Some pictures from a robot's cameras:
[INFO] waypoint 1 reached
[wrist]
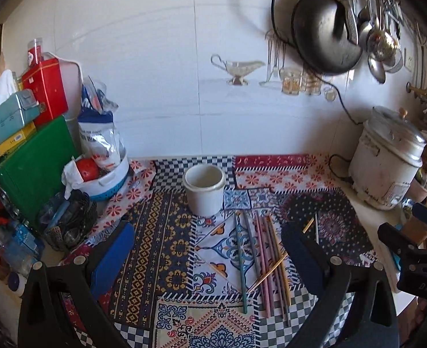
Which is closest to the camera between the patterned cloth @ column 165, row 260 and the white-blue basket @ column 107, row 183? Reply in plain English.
The patterned cloth is nearer the lens.
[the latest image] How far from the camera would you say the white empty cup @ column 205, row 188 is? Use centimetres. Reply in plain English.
It's roughly 36.1 centimetres from the lens.
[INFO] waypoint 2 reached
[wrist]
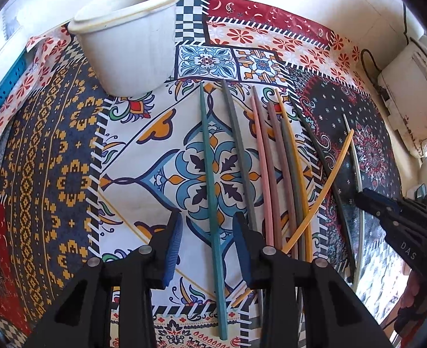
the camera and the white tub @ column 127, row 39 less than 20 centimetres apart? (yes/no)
yes
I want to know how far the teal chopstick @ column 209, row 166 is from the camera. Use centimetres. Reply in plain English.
It's roughly 16.0 centimetres from the lens.
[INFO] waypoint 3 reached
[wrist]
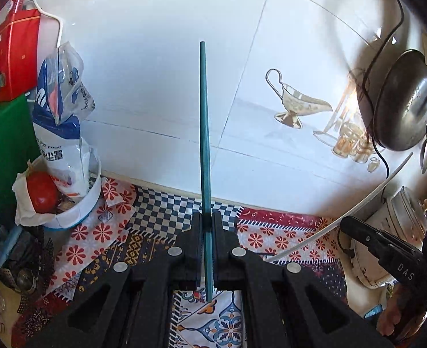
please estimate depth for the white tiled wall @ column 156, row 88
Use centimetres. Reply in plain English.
It's 23.7 centimetres away.
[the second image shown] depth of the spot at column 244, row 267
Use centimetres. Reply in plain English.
The spot at column 244, row 267 sits about 7.9 centimetres away.
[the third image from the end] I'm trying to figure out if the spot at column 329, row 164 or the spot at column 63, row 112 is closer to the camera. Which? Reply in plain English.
The spot at column 63, row 112 is nearer.
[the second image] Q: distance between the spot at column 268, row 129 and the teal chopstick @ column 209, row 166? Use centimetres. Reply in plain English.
7.9 centimetres
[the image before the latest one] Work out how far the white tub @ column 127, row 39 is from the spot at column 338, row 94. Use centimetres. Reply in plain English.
approx 30.7 centimetres
